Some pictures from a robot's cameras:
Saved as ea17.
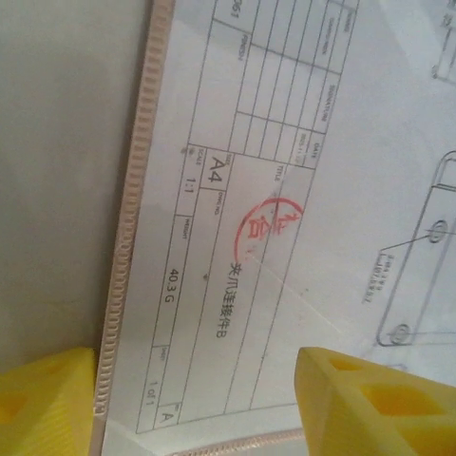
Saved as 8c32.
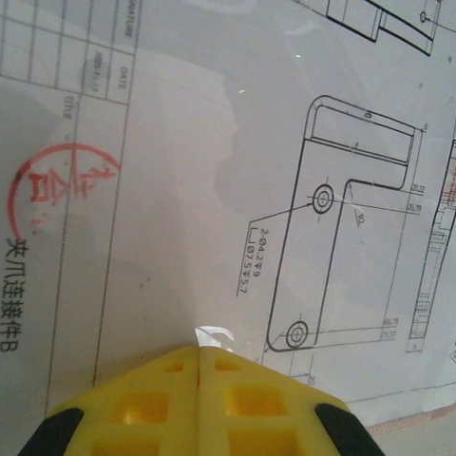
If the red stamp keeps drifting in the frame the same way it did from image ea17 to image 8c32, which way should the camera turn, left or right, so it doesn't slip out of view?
left

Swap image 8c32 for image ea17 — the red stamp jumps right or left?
right

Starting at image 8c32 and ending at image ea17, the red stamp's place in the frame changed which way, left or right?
right

